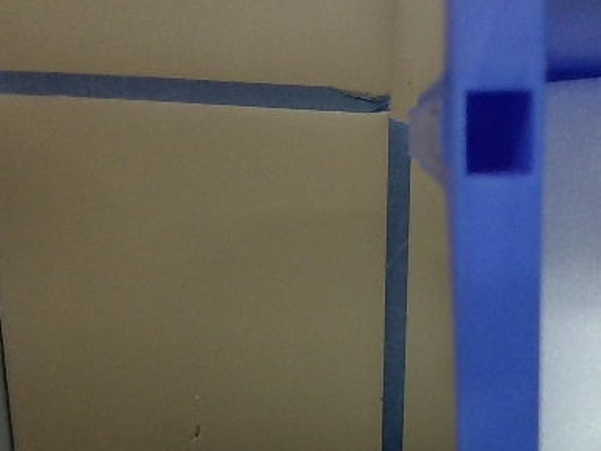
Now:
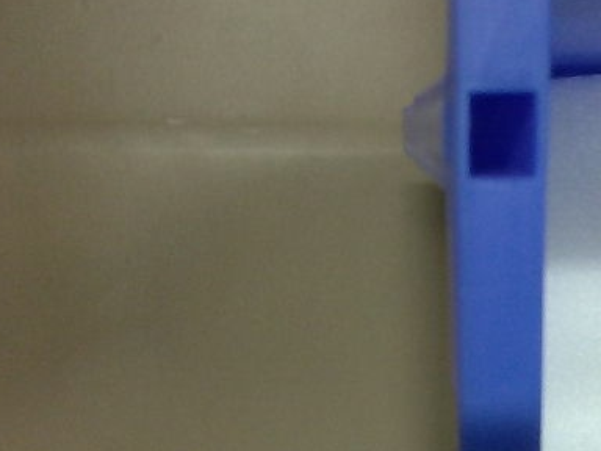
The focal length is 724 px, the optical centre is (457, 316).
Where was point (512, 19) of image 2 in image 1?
moved
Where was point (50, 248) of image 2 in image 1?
out of view
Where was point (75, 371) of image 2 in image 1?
out of view
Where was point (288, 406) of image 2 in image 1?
out of view
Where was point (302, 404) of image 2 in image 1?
out of view
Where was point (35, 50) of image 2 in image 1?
out of view
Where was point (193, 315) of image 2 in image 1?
out of view
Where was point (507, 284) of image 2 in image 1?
moved
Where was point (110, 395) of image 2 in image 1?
out of view
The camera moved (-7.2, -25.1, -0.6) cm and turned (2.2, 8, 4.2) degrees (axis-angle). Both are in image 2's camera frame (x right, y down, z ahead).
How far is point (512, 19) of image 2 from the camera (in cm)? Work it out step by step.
In image 1: it moved, so can't triangulate
Estimated depth ≈ 9.2 cm
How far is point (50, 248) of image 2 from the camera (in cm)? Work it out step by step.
In image 1: out of view, so can't triangulate
Estimated depth ≈ 25.9 cm
